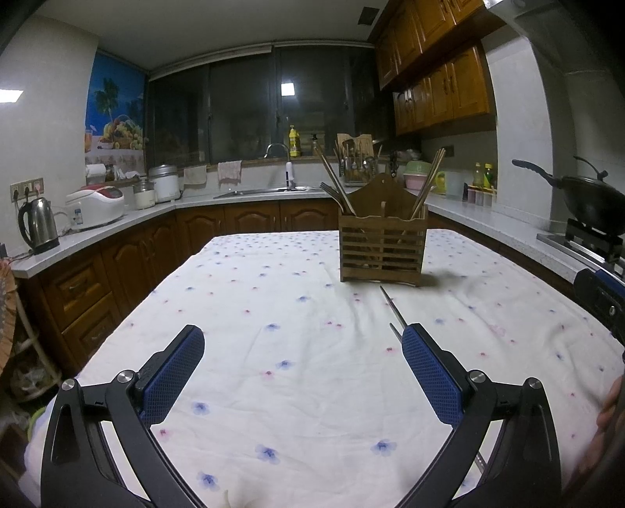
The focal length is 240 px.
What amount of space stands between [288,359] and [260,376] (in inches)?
1.47

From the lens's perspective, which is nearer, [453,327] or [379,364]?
[379,364]

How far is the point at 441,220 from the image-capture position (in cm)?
85.0

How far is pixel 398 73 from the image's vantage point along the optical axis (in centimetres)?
123.6

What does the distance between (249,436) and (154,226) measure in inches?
53.74

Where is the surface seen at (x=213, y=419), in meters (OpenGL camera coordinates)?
(-0.074, -0.138, -0.160)

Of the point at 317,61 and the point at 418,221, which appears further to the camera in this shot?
the point at 317,61

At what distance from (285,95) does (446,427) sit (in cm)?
230.1

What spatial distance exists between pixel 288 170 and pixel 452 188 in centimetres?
114.8

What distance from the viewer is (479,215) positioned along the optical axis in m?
0.715

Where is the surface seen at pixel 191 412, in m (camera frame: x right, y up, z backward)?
(-0.096, -0.137, -0.164)

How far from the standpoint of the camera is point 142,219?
1073 mm

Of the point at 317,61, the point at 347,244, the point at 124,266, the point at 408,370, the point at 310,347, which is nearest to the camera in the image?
the point at 408,370

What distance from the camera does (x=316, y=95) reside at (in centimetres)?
179.1

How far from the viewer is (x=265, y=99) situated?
180.7 cm

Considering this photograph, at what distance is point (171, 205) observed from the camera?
1.394m

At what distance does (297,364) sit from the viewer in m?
0.230

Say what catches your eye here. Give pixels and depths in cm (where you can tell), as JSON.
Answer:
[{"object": "slatted wooden utensil holder", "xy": [381, 250], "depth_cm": 37.3}, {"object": "kettle", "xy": [37, 227]}, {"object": "wok", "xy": [586, 199]}, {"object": "sink", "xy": [266, 192]}, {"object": "flowered tablecloth", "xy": [274, 313], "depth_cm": 32.3}]
